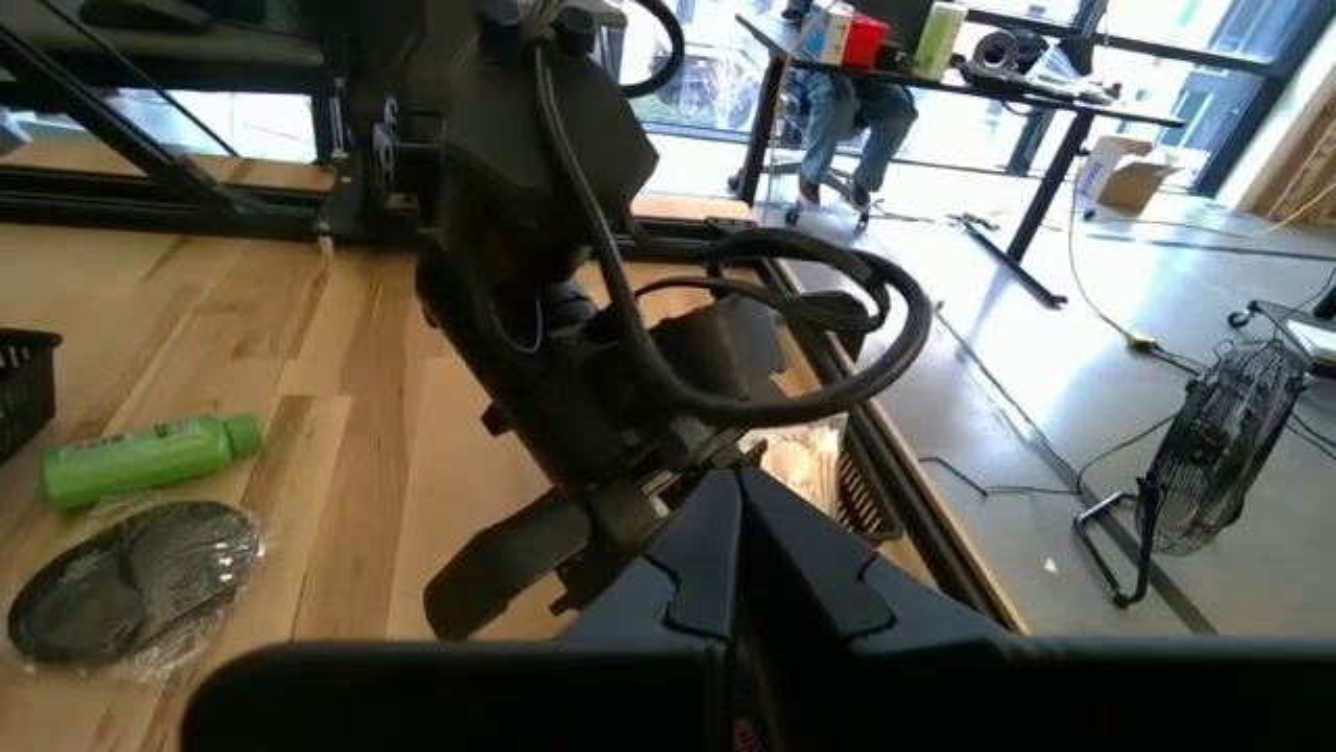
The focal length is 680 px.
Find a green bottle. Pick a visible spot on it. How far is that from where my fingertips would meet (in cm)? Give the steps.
Where the fingertips would meet: at (747, 492), depth ≈ 10.9 cm
Green bottle: at (113, 466), depth ≈ 35.6 cm
Ahead = object depth − fingertip depth = 35.6 − 10.9 = 24.7 cm
Right of the fingertips ≈ -31.1 cm
Down from the fingertips ≈ 2.9 cm
Straight-line distance = √(ahead² + right² + down²) = √(24.7² + (-31.1)² + 2.9²) = 39.8 cm
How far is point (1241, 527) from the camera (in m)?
1.896
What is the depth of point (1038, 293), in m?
2.982
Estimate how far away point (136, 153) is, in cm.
54.7
